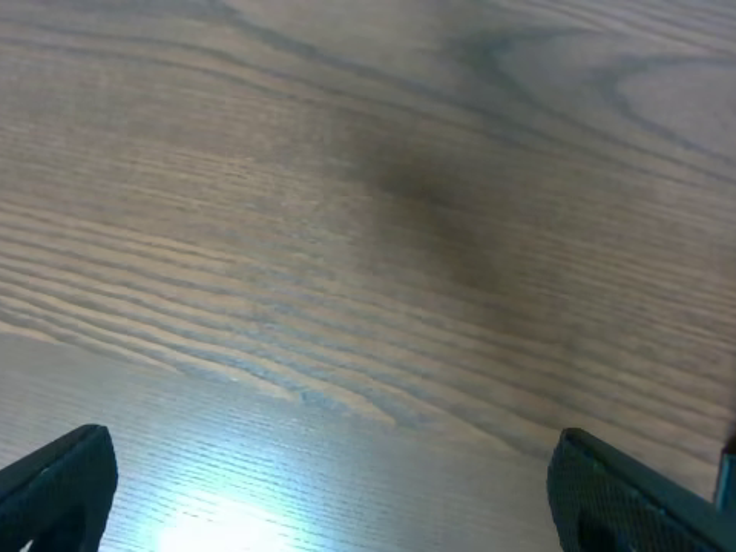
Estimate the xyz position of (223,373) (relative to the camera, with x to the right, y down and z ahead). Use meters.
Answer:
(-0.090, 0.060, 0.301)

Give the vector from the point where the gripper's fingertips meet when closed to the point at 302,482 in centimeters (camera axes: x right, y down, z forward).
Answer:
(-3.1, 9.0, 20.1)

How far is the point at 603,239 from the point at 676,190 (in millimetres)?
61

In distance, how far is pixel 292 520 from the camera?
29.2cm

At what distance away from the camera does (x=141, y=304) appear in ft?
0.996

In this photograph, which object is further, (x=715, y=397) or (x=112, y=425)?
(x=715, y=397)

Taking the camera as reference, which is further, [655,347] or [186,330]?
[655,347]

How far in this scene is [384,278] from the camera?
1.043 feet

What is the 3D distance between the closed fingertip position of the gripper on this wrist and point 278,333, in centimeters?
21.8

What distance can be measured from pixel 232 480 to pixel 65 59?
0.302m

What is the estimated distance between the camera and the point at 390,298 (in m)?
0.316

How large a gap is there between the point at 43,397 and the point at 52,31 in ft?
0.817

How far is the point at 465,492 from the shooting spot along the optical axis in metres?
0.303

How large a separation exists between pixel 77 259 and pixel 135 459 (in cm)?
13.1

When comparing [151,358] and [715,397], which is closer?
[151,358]

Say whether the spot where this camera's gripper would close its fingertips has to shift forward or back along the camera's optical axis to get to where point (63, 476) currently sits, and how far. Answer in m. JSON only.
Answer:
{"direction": "back", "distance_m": 0.019}

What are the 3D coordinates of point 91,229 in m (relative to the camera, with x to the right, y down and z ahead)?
(-0.179, -0.030, 0.308)

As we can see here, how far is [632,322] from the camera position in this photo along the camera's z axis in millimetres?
326

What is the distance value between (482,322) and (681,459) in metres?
0.144

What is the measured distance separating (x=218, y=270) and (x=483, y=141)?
0.193 meters

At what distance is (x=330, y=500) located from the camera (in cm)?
29.6

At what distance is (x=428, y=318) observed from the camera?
316 mm

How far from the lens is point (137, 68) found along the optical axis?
32.7 cm

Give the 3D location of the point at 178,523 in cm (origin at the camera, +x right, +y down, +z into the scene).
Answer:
(-11.3, 14.8, 28.7)

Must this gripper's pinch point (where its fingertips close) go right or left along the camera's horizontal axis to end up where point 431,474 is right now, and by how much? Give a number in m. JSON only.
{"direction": "right", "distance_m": 0.047}
